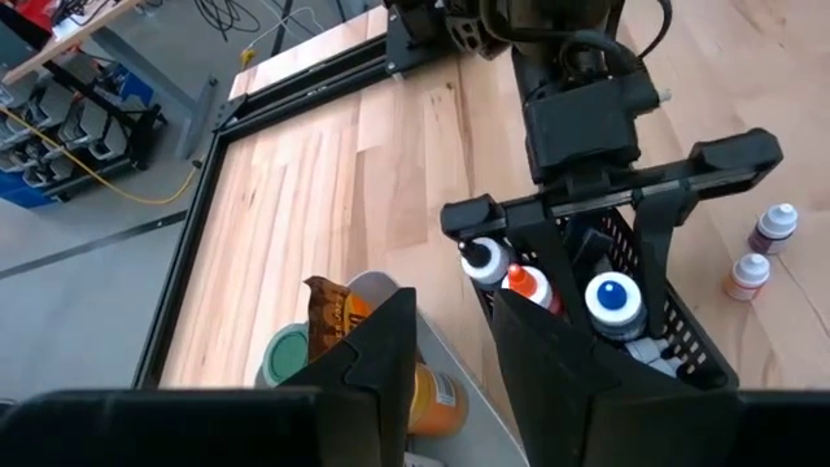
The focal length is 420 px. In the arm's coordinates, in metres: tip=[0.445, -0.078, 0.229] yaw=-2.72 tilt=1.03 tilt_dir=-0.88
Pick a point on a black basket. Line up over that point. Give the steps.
Black basket: pixel (673, 340)
Spot straight below the gripper: (575, 449)
Error right in the picture ≈ 0.072 m
Error up in the picture ≈ 0.045 m
Picture right, in the arm's axes = (cos(yaw), sin(yaw)) = (cos(-2.72), sin(-2.72)) = (-0.912, -0.409)
Picture up, in the arm's axes = (-sin(yaw), cos(yaw)) = (0.409, -0.912)
Move = error right * picture right + error up * picture up = 0.072 * (-0.912, -0.409) + 0.045 * (0.409, -0.912) = (-0.047, -0.070) m
New position = tip + move = (0.445, -0.078) + (-0.047, -0.070) = (0.398, -0.148) m
Distance to move = sqrt((-0.047)^2 + (-0.070)^2) = 0.084 m
Lined up before the move (within 0.02 m)? 0.084 >= 0.02, so no
